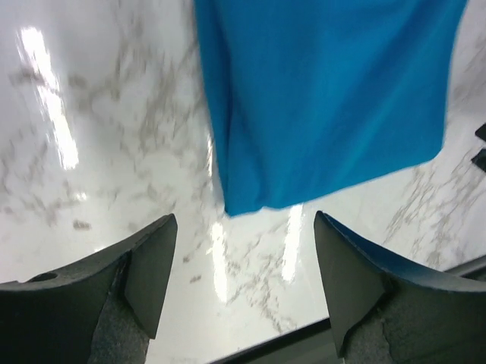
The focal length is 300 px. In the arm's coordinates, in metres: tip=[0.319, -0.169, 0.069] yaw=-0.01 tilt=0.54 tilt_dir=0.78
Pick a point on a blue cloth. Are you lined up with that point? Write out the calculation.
Blue cloth: at (326, 90)
Where the gripper would land: (206, 167)
Error right in the image ≈ 0.076 m
Error up in the image ≈ 0.049 m
Image right, in the arm's axes = (cos(yaw), sin(yaw)) = (cos(-0.01), sin(-0.01)) = (1.000, -0.010)
Image up, in the arm's axes = (-sin(yaw), cos(yaw)) = (0.010, 1.000)
Move = error right × image right + error up × image up = 0.076 × (1.000, -0.010) + 0.049 × (0.010, 1.000) = (0.076, 0.048) m
Goal = tip + move = (0.319, -0.169) + (0.076, 0.048) = (0.395, -0.121) m
Distance to move = √(0.076² + 0.048²) = 0.090 m
Lined up (within 0.02 m)? 0.090 ≥ 0.02, so no
